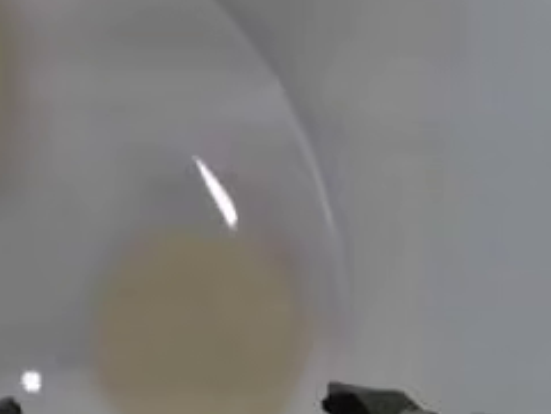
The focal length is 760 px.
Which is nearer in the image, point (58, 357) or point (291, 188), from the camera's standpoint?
point (58, 357)

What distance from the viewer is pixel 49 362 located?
0.264 m

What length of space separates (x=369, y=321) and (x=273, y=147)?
0.087 m

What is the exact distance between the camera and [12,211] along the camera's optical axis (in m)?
0.260

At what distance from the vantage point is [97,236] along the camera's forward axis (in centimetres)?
27.5

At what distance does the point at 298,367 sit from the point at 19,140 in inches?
5.66

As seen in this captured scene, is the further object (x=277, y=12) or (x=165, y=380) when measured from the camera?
(x=277, y=12)

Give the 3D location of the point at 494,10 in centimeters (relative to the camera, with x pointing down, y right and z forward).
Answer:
(-9.0, 9.9, 37.5)

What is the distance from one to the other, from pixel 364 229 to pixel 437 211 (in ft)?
0.130

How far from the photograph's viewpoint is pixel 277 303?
0.308 m

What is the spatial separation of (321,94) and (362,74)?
0.076 ft

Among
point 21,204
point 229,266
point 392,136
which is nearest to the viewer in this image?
point 21,204

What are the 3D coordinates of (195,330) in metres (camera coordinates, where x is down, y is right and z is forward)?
(0.048, -0.032, 0.291)

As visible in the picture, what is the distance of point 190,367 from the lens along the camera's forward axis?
29.0cm

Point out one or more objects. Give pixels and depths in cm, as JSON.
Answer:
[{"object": "baozi", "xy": [195, 337], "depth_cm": 29.1}]

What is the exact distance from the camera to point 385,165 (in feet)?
1.120

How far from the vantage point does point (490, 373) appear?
1.195ft

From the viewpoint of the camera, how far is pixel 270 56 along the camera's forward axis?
1.040ft
